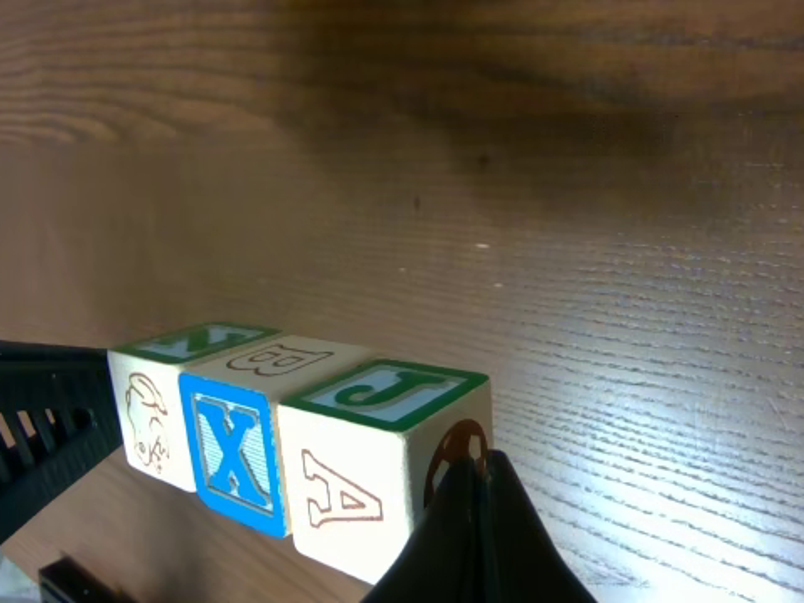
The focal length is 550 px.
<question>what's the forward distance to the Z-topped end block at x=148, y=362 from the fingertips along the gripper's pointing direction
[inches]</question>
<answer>Approx. 1.1 inches.</answer>
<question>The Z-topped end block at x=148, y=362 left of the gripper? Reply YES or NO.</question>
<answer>YES.</answer>
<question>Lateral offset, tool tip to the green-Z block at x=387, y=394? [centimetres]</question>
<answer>1.4 centimetres left.</answer>
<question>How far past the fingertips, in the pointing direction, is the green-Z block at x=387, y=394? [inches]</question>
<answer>Approx. 0.5 inches.</answer>
